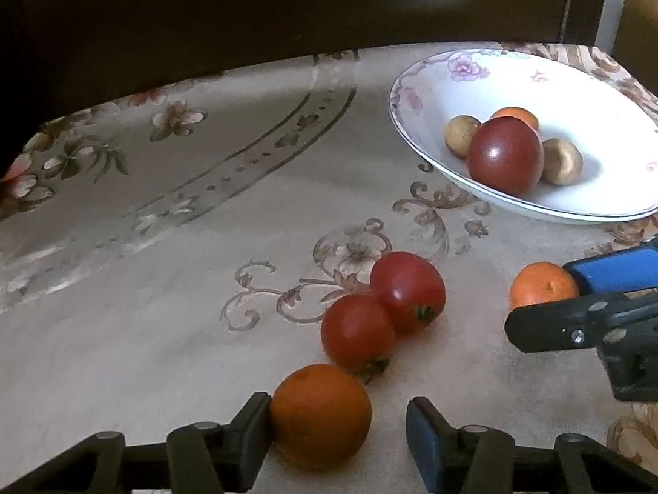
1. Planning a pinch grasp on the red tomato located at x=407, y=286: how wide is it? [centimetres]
2.5
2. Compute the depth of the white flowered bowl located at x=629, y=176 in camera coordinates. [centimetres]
21.7
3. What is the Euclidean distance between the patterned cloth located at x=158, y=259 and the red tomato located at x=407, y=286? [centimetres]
11.8
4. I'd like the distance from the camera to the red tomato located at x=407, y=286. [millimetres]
164
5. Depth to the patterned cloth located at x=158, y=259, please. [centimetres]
20.1
